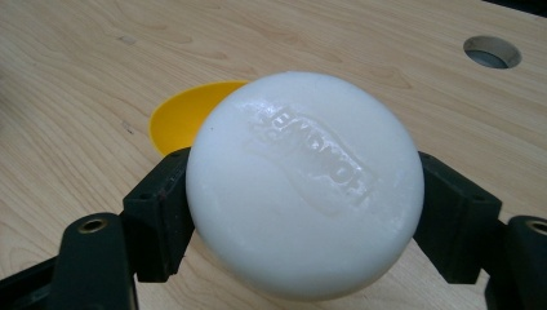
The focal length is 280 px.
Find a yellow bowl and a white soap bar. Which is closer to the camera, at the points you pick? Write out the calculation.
Yellow bowl: pixel (179, 115), depth ~ 17.9 cm
White soap bar: pixel (305, 177), depth ~ 6.9 cm
Comparison: 6.9 < 17.9
Closer: white soap bar
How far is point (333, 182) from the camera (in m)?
0.068
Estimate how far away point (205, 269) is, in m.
0.172
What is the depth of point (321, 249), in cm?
6.4
